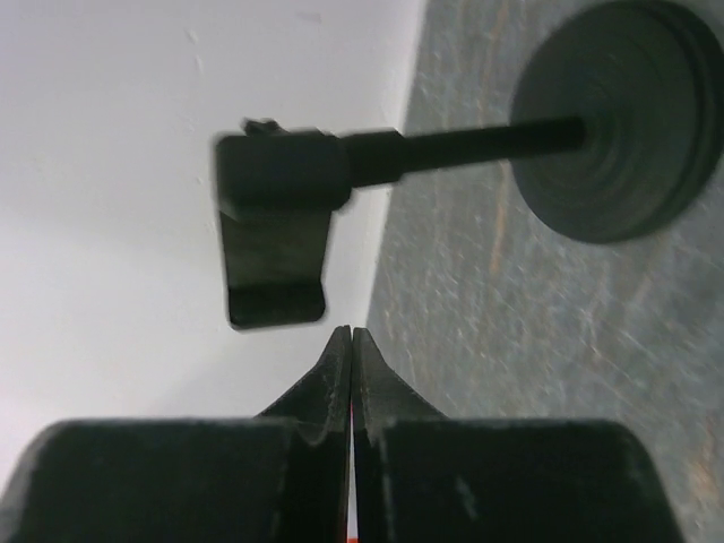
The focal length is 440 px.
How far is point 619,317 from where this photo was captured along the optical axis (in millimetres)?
231

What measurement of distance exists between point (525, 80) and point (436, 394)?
31.5 cm

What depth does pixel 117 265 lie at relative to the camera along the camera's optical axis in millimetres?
451

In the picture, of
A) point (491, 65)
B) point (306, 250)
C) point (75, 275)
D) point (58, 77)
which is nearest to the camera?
point (306, 250)

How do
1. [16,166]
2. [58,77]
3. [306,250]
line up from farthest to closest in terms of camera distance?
[16,166], [58,77], [306,250]

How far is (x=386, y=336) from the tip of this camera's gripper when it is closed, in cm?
41.6

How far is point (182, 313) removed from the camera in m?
0.533

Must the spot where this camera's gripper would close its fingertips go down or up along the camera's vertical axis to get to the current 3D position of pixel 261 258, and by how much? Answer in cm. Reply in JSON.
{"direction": "up", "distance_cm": 2.5}

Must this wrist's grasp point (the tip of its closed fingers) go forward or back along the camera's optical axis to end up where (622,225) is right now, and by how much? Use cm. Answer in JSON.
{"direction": "forward", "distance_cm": 5.4}

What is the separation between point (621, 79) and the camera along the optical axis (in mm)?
188

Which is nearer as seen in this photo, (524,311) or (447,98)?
(524,311)

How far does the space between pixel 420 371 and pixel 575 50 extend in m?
0.349

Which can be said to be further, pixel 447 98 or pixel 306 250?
pixel 447 98

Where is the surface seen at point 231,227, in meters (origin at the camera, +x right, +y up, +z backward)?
(-0.037, 0.013, -0.127)

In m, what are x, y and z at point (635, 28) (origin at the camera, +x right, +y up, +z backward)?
(0.115, 0.102, -0.183)

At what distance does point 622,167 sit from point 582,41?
64 mm

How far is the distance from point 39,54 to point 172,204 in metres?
0.152

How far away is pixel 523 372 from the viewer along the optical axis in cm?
31.5

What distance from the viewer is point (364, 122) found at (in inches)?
16.98

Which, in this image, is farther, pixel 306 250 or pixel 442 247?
pixel 442 247

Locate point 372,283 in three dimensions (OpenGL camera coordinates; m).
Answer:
(0.016, -0.014, -0.571)

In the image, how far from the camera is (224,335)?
1.933 ft

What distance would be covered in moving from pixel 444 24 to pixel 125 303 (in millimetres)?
425

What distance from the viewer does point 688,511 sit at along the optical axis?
0.215m

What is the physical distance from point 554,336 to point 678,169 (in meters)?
0.132

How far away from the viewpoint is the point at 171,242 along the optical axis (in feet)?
1.491

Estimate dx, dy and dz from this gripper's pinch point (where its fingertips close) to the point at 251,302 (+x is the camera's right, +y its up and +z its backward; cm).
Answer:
(-3.7, 1.0, -1.1)
